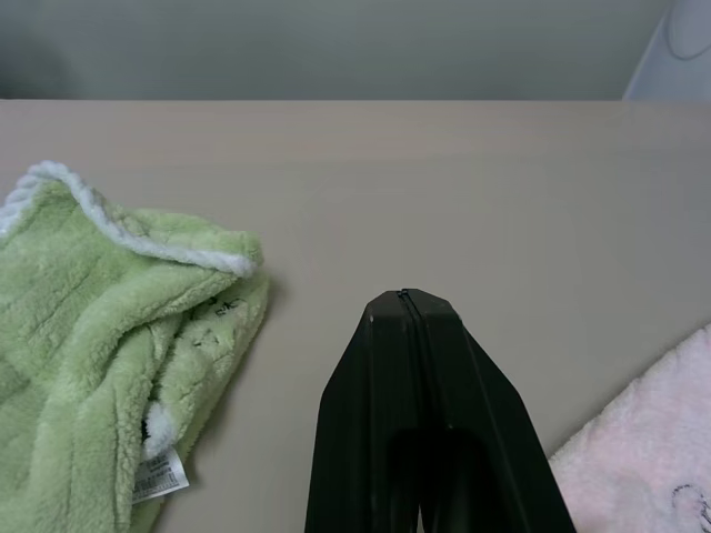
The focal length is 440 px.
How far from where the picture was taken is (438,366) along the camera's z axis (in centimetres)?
6.6

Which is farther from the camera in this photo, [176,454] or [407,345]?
[176,454]

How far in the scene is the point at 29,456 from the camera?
0.559ft

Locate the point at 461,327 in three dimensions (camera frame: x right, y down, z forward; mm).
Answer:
(18, 10, 74)

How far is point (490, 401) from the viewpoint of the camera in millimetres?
63

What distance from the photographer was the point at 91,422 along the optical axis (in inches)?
6.84

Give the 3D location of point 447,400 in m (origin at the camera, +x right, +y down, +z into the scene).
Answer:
(0.013, 0.019, 0.062)

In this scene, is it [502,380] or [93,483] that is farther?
[93,483]

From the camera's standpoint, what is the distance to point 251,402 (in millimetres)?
233

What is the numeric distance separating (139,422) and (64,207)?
0.12 meters

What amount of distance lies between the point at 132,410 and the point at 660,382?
29.4 cm

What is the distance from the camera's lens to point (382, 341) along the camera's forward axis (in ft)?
0.23

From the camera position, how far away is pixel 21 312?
0.20 m

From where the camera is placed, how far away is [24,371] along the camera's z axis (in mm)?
190

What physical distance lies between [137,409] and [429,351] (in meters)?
0.16

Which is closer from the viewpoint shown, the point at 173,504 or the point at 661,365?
the point at 173,504

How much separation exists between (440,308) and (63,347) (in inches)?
7.44

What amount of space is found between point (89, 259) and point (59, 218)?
28mm

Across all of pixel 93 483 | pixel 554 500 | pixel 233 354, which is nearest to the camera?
pixel 554 500

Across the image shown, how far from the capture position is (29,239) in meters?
0.22

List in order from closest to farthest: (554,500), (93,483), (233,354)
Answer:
1. (554,500)
2. (93,483)
3. (233,354)

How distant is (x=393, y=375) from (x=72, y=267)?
213 millimetres

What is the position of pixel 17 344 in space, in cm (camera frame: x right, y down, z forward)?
(-15.2, 3.5, 19.4)
